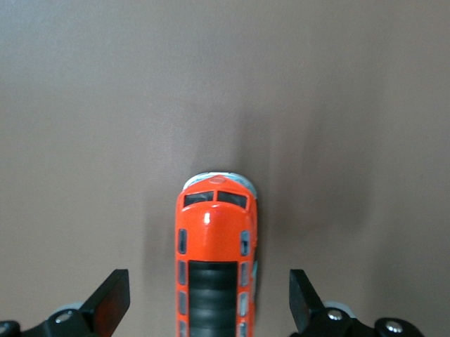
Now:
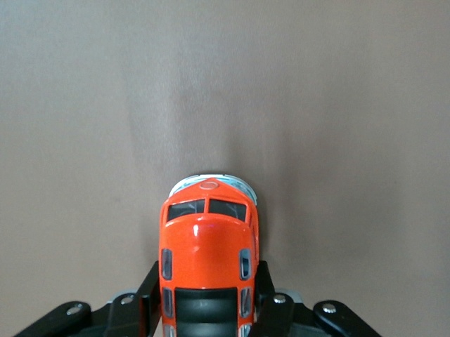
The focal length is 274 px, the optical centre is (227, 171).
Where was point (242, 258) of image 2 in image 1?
moved
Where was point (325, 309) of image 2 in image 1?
on the gripper
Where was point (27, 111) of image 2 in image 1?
out of view
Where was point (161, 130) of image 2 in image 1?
out of view
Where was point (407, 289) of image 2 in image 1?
out of view
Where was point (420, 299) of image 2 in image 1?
out of view
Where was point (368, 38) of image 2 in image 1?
out of view
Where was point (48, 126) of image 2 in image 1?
out of view
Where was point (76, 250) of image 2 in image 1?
out of view
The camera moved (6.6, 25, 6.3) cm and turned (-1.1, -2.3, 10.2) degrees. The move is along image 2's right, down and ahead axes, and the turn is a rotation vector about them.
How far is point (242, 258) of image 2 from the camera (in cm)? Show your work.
In image 1: it moved, so can't triangulate
Depth ~ 12.0 cm
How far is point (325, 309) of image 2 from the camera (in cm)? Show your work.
In image 1: it moves with the camera, so can't triangulate
Depth ~ 10.5 cm
